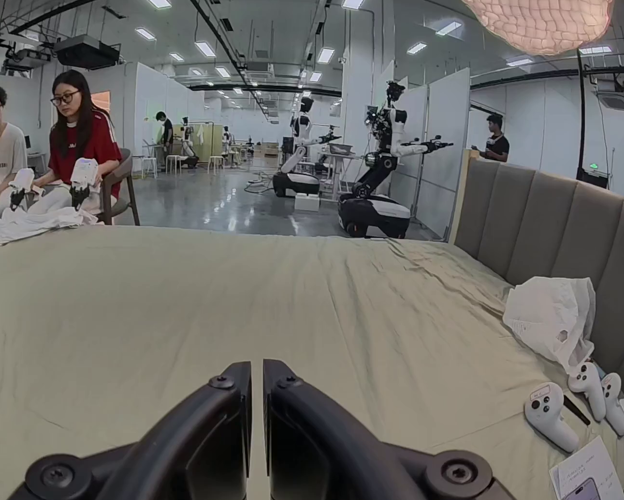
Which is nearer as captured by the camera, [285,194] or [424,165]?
[424,165]

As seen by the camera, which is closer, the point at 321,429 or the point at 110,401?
the point at 321,429

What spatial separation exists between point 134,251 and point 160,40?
7739mm

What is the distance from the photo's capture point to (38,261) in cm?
50.3

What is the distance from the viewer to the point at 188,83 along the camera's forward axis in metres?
5.959

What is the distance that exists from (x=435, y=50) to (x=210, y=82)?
20.173 ft

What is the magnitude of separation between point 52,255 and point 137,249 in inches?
10.92

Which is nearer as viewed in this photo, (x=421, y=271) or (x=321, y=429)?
(x=321, y=429)

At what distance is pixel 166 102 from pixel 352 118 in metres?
4.645

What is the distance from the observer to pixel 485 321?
544 millimetres

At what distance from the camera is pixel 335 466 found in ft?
0.185

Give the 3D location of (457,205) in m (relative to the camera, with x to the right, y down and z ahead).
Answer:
(0.599, -0.174, 1.028)

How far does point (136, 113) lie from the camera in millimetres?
4902

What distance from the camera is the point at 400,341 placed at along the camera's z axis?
1.533ft

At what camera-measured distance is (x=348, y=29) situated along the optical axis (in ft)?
15.803

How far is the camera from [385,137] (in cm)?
243.2

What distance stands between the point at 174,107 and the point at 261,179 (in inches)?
136.48

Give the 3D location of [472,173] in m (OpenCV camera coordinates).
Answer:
(0.620, -0.281, 0.922)

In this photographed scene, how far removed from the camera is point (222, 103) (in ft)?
20.742

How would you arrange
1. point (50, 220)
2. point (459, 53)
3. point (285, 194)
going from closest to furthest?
1. point (50, 220)
2. point (285, 194)
3. point (459, 53)

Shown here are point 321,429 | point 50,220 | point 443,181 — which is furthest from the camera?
point 443,181

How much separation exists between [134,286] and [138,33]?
7.855m

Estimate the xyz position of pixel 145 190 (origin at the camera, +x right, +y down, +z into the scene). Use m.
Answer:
(-2.816, -1.023, 4.035)
